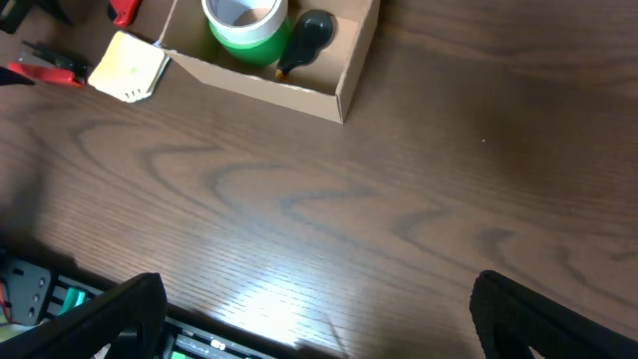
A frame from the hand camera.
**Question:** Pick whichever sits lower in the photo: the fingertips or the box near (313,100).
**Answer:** In the photo, the fingertips appear lower than the box near (313,100).

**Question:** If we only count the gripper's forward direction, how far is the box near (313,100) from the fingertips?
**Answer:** About 25.2 cm.

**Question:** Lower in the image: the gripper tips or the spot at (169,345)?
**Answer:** In the image, the spot at (169,345) appears lower than the gripper tips.

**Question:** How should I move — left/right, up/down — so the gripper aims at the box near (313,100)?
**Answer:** Correction is 0.4 cm to the left and 0.8 cm up.

